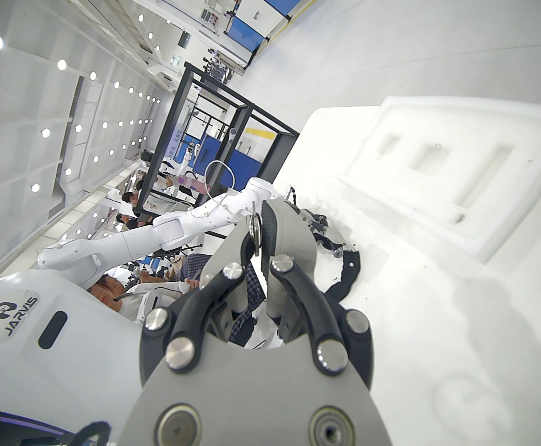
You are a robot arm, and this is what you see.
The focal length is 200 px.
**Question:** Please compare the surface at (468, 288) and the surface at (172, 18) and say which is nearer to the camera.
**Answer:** Going with the surface at (468, 288).

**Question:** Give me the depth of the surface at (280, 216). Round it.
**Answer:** Around 0.11 meters.

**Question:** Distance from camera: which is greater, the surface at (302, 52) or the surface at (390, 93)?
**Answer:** It would be the surface at (302, 52).

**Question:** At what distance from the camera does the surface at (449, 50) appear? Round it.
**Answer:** 0.95 meters from the camera.

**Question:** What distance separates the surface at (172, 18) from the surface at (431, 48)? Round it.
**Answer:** Approximately 4.95 meters.

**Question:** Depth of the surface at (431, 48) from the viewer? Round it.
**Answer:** About 1.04 meters.

